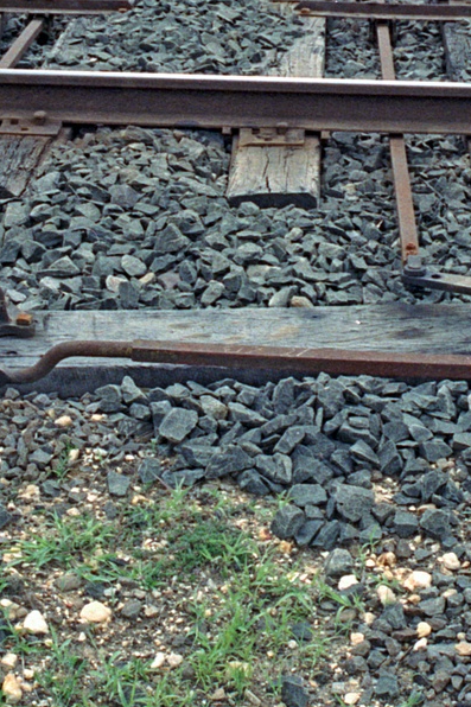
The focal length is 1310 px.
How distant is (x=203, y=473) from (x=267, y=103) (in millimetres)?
2097

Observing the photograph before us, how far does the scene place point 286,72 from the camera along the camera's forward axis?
5416mm

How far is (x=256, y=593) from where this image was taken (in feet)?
9.70

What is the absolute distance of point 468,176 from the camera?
4.68 m

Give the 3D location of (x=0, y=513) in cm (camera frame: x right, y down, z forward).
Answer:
(-55, 37, 313)

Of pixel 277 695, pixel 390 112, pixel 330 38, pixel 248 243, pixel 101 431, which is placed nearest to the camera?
pixel 277 695

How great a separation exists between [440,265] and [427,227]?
0.92 ft

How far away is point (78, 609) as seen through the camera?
2926 mm

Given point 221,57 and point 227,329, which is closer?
point 227,329

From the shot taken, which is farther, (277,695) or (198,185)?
(198,185)

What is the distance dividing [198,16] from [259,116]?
3.56 feet

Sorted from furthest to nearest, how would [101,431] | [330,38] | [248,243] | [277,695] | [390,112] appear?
[330,38]
[390,112]
[248,243]
[101,431]
[277,695]

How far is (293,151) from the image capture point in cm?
474

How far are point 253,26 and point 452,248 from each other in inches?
81.5

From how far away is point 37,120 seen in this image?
4.97 m

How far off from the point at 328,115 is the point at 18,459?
7.15ft

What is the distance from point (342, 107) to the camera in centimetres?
492

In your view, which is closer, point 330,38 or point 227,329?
point 227,329

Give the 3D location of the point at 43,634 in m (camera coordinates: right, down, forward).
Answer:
(-0.41, 0.59, 2.86)

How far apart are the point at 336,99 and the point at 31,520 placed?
2.39m

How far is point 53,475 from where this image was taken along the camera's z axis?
10.8 ft

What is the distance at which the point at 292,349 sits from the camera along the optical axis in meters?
3.44

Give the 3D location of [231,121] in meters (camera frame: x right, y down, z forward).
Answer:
(-0.01, -0.88, 4.92)
